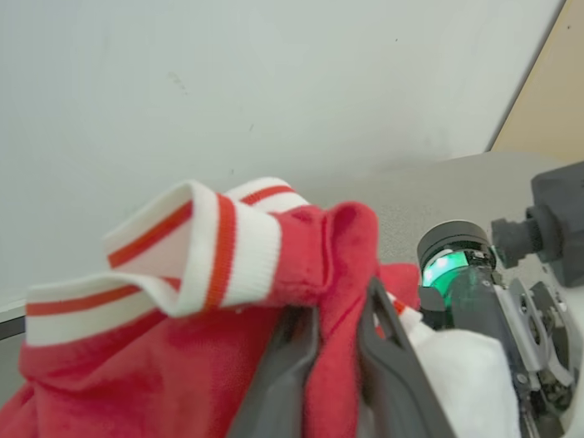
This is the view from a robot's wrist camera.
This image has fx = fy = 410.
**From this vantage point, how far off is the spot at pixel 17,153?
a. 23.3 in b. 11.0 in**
a.

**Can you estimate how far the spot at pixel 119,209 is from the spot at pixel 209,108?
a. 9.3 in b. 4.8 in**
a.

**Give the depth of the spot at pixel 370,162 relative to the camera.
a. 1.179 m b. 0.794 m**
a.

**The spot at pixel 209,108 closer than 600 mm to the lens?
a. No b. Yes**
a.

